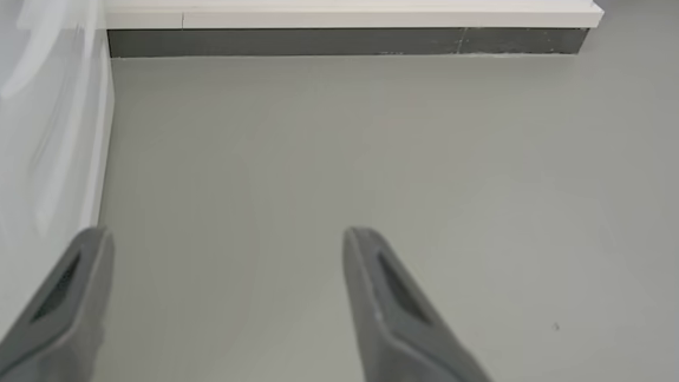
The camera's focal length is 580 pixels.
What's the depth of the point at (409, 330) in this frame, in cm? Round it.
9 centimetres, roughly.
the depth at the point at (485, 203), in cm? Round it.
That's 69 centimetres.
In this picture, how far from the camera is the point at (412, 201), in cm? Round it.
Close to 68 centimetres.
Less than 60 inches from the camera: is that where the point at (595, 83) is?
yes
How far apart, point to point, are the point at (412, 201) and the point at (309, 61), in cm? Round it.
Around 29 centimetres, point to point.
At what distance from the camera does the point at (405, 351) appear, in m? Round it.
It's about 0.09 metres away.
